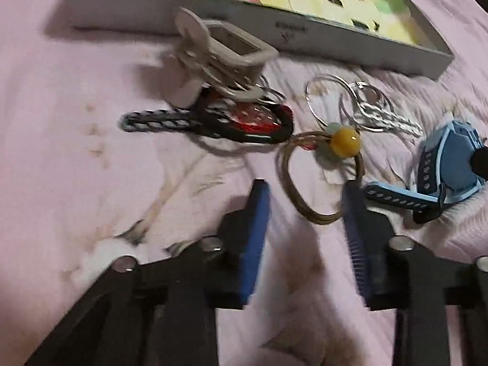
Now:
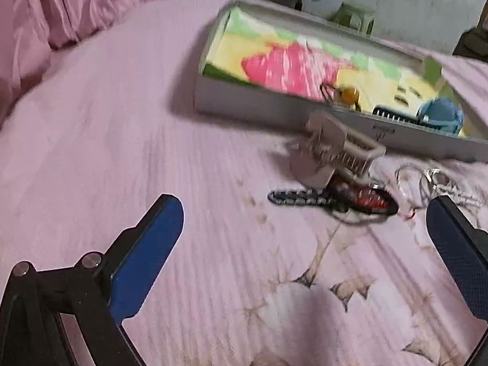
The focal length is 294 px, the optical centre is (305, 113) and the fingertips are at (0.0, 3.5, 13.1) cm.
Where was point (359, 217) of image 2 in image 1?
[238, 144]
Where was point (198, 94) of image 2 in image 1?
[70, 7]
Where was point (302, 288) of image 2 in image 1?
[126, 247]
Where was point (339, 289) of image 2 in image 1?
[178, 250]
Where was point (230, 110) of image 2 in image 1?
[102, 20]
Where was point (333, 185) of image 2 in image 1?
[203, 102]
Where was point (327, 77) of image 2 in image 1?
out of view
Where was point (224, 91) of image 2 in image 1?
out of view
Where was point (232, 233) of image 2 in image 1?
[62, 173]
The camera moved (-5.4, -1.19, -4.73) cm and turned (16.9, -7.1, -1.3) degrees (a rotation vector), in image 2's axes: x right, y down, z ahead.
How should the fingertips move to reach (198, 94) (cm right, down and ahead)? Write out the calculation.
Match in image 1: (70, 7)
Lens distortion: too large to triangulate
Estimated depth ≈ 21.9 cm
Right of the camera ≈ -8.3 cm
Down from the camera ≈ -1.5 cm
Offset = (right, down, depth) − fingertips = (-8.3, -1.5, 21.9) − (0.0, 3.5, 13.1) = (-8.3, -5.0, 8.8) cm
Between the fingers? no
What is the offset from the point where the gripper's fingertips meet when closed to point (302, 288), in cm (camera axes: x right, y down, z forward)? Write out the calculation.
Match in image 1: (126, 247)
Lens distortion: too large to triangulate
Estimated depth ≈ 12.1 cm
Right of the camera ≈ -0.1 cm
Down from the camera ≈ 8.2 cm
Offset = (right, down, depth) − fingertips = (-0.1, 8.2, 12.1) − (0.0, 3.5, 13.1) = (-0.1, 4.7, -1.0) cm
Between the fingers? no
